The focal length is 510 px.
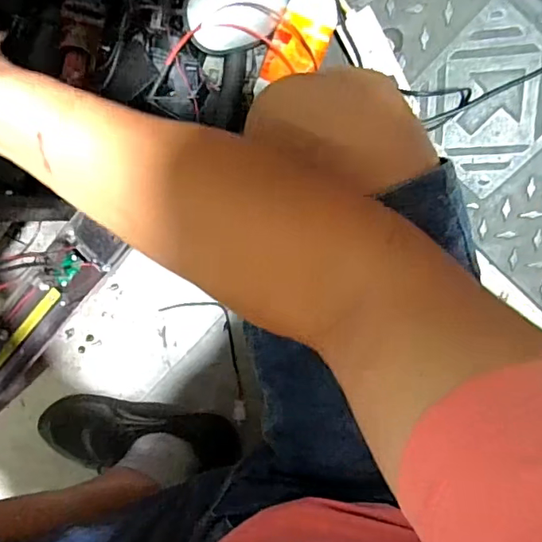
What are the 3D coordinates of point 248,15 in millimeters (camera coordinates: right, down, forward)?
(-32, -320, 649)

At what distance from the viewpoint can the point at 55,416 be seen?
2.323 feet

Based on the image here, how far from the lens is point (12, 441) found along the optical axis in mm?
755

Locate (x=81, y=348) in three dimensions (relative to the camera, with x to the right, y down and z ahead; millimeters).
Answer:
(-288, 118, 739)

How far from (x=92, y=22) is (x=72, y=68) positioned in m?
0.06

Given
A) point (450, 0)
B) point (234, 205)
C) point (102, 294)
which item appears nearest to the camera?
point (234, 205)

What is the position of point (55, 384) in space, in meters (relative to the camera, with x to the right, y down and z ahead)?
(-0.334, 0.176, 0.751)

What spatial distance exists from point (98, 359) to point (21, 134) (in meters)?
0.53

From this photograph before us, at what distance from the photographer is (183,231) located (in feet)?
0.89

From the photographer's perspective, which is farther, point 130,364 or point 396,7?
point 130,364

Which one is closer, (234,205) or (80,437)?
(234,205)

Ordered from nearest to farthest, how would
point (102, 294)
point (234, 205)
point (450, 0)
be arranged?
point (234, 205) → point (450, 0) → point (102, 294)

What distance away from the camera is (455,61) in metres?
0.68

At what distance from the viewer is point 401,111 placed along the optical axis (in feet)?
1.14

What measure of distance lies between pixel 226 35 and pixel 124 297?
1.252ft

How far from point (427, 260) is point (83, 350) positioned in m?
0.62

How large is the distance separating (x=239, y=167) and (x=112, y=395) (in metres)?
0.58

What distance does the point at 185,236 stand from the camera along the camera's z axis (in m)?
0.27

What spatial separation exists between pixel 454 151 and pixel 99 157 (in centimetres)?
55.8

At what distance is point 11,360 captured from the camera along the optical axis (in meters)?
0.69

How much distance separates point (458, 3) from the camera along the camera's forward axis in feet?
2.16

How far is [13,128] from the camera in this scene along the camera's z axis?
27.6 centimetres

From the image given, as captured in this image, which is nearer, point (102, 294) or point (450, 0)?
point (450, 0)
